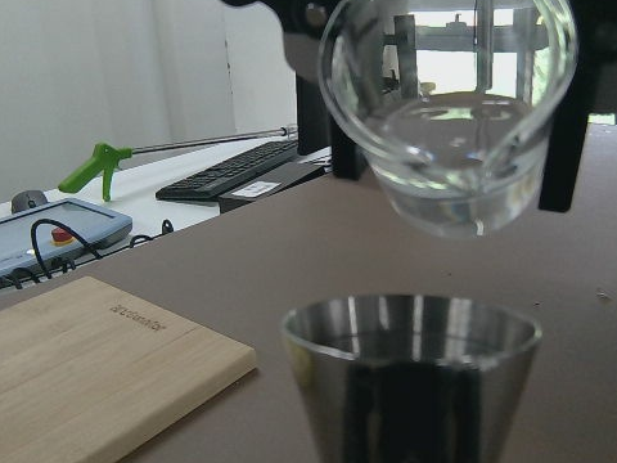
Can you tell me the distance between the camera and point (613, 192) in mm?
792

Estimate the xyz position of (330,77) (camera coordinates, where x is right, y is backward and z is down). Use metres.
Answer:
(0.006, -0.148, -0.038)

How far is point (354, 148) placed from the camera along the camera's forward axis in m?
0.17

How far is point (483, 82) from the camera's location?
0.459 feet

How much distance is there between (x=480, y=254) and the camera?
0.64 metres

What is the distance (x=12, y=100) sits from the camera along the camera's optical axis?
245.9 centimetres

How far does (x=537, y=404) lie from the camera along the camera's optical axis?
15.83 inches

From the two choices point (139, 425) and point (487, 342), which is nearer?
point (487, 342)

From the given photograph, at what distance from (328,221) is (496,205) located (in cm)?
60.8

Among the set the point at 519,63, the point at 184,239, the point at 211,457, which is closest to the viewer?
the point at 519,63

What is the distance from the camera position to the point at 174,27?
2.48m

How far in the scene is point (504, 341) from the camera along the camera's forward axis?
0.359 feet

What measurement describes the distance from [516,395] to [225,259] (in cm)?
59.1

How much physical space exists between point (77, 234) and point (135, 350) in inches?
19.16

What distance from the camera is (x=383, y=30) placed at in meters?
0.14

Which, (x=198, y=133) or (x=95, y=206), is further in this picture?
(x=198, y=133)

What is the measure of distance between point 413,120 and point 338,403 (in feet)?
0.25

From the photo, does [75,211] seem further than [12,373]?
Yes

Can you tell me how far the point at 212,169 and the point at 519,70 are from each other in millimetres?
1248

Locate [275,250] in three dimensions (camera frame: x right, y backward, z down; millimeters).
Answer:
(-37, -688, 21)

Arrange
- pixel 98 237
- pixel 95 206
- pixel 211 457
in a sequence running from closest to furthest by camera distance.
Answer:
pixel 211 457, pixel 98 237, pixel 95 206

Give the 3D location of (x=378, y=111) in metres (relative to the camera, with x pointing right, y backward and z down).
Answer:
(0.017, -0.146, -0.030)

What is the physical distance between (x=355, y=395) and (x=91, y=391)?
38.5 centimetres
